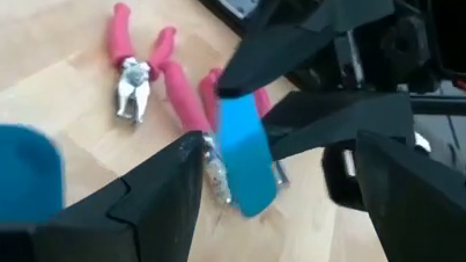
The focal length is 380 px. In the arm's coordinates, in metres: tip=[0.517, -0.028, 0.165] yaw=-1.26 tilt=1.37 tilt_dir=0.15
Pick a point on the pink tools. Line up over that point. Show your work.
Pink tools: pixel (141, 73)
Where the gripper would land: (265, 153)
Error right in the image ~ -0.017 m
Error up in the image ~ 0.182 m
Image right, in the arm's axes = (cos(yaw), sin(yaw)) = (cos(-1.26), sin(-1.26)) = (0.306, -0.952)
Image up, in the arm's axes = (-sin(yaw), cos(yaw)) = (0.952, 0.306)
Move = error right * image right + error up * image up = -0.017 * (0.306, -0.952) + 0.182 * (0.952, 0.306) = (0.168, 0.072) m
Target = tip + move = (0.517, -0.028) + (0.168, 0.072) = (0.685, 0.044) m
Length of the move = sqrt(0.168**2 + 0.072**2) = 0.183 m
Already lined up (within 0.02 m)? 0.183 >= 0.02, so no
